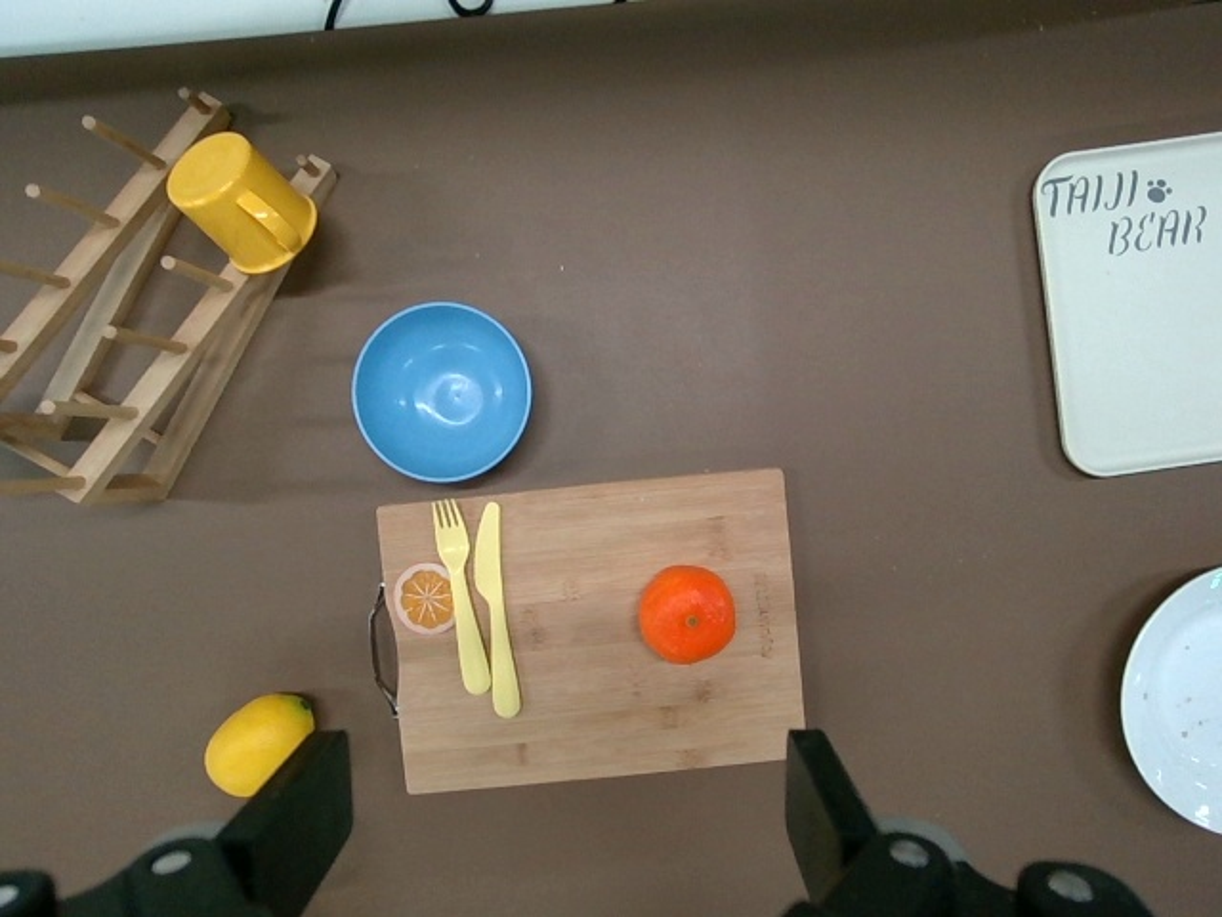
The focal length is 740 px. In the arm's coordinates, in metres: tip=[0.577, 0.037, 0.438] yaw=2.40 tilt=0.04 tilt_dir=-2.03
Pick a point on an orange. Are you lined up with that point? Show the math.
Orange: pixel (684, 612)
Where the gripper would land: (611, 515)
Gap right in the image ≈ 0.054 m
Gap up in the image ≈ -0.065 m
Image right, in the arm's axes = (cos(yaw), sin(yaw)) = (cos(2.40), sin(2.40)) = (-0.737, 0.675)
Image up, in the arm's axes = (-sin(yaw), cos(yaw)) = (-0.675, -0.737)
Move = gap right * image right + gap up * image up = 0.054 * (-0.737, 0.675) + (-0.065) * (-0.675, -0.737) = (0.004, 0.084) m
New position = tip + move = (0.577, 0.037) + (0.004, 0.084) = (0.581, 0.121) m
Distance to move = sqrt(0.004^2 + 0.084^2) = 0.084 m
Lined up (within 0.02 m)? 0.084 >= 0.02, so no
